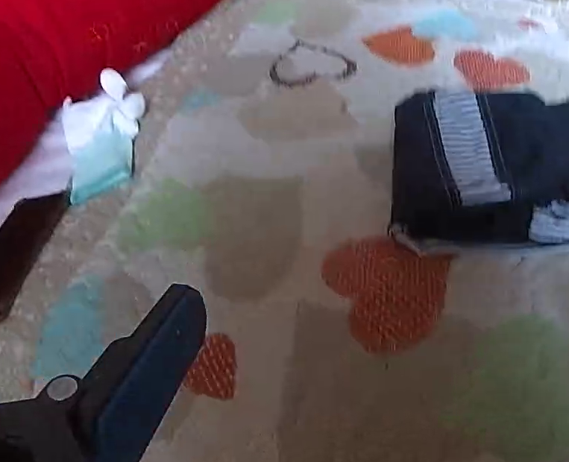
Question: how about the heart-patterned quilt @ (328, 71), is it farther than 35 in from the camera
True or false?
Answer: False.

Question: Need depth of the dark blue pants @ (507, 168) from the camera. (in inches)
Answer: 11 in.

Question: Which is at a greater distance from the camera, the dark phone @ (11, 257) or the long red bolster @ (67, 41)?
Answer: The long red bolster.

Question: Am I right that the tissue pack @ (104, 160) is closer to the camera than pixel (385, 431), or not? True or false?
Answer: False.

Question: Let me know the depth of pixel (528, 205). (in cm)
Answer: 27 cm.

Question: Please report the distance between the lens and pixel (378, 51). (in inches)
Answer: 20 in.

